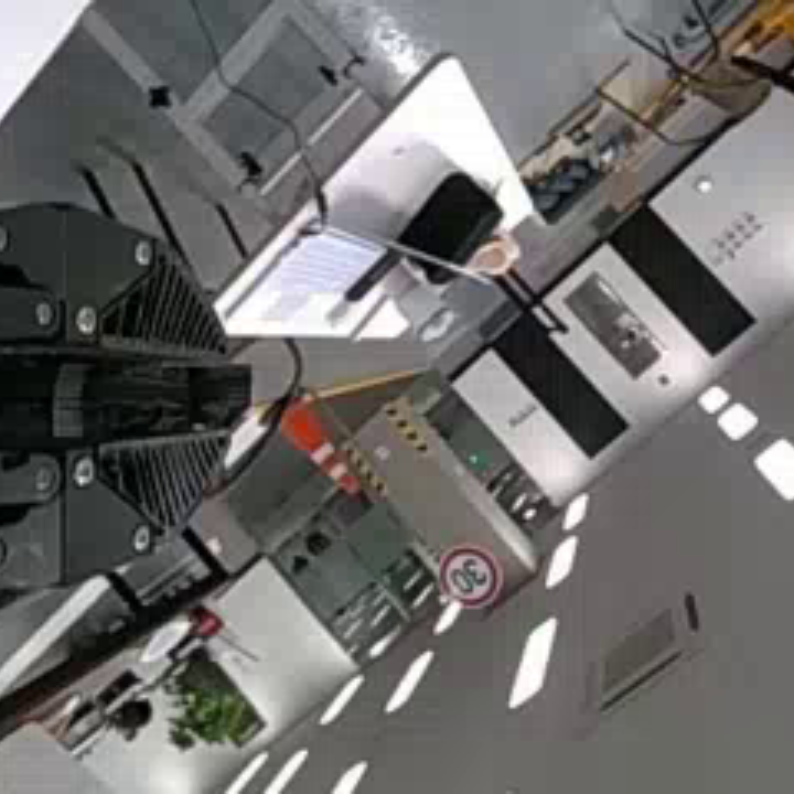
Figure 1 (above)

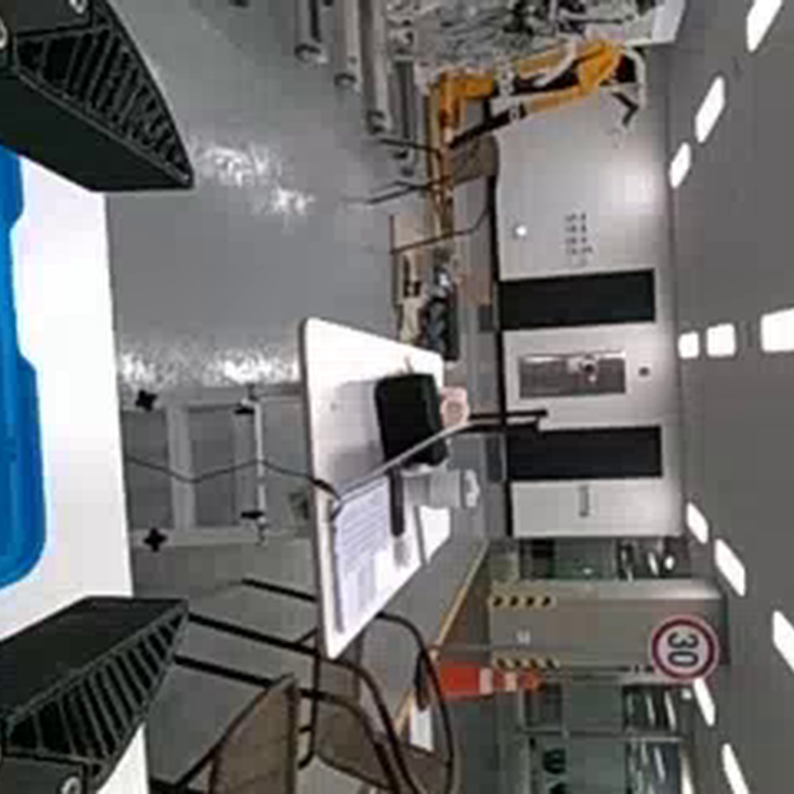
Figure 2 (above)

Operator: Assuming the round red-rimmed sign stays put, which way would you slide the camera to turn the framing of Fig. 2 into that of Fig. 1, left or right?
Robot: right
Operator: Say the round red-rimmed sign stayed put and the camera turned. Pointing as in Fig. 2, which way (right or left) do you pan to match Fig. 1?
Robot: right
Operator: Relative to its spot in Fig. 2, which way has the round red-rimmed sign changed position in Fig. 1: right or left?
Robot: left
